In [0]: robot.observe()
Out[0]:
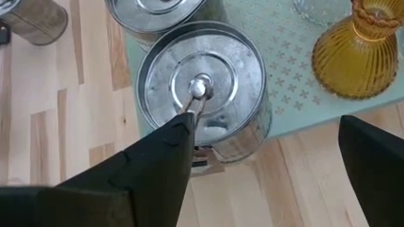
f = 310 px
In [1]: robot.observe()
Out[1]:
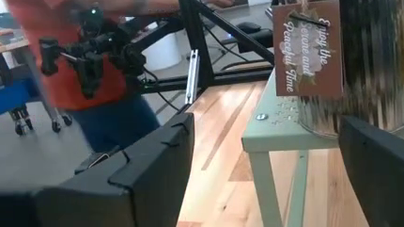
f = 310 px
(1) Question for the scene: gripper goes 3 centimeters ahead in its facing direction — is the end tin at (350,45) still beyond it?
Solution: yes
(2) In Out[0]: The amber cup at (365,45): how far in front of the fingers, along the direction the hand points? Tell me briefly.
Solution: About 10.3 centimeters, forward only.
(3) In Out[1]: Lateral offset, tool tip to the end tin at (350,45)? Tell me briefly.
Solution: Close to 4.9 centimeters right.
